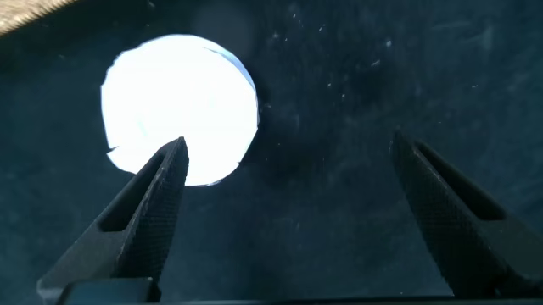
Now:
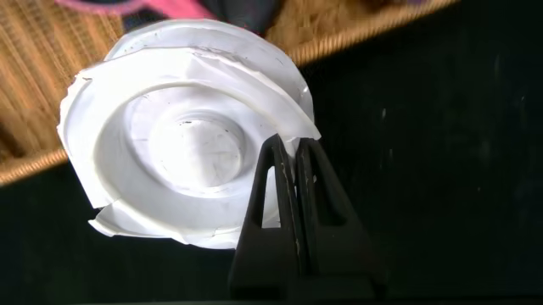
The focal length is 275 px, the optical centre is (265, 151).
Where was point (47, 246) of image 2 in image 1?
out of view
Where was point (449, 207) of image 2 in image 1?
[446, 110]
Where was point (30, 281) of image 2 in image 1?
out of view
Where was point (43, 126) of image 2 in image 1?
out of view
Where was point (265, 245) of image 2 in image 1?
on the gripper
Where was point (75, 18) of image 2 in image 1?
out of view
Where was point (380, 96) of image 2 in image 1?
out of view
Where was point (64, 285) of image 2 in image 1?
out of view
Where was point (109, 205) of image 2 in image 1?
moved
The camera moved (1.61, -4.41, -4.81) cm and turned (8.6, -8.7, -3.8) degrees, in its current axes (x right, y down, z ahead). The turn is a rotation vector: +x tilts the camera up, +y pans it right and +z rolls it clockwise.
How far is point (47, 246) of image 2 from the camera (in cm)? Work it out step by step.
Match in image 1: out of view, so can't triangulate
Depth ≈ 29.0 cm
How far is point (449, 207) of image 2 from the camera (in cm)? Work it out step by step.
Match in image 1: (446, 110)
Lens distortion: small
With the camera's turn undone = (446, 110) rotated by (-8.6, 8.7, 3.8) degrees = (512, 164)
Parallax in x = 512 − 449 = 63 px
Pixels from centre = 512 − 265 = 247 px
Depth = (focal length × move right − pixels from centre × move ahead) ÷ parallax = (275 × 1.61 − 247 × (-4.81)) ÷ 63 = (442.75 − (-1188.07)) ÷ 63 = 1630.82 ÷ 63 = 25.9 cm
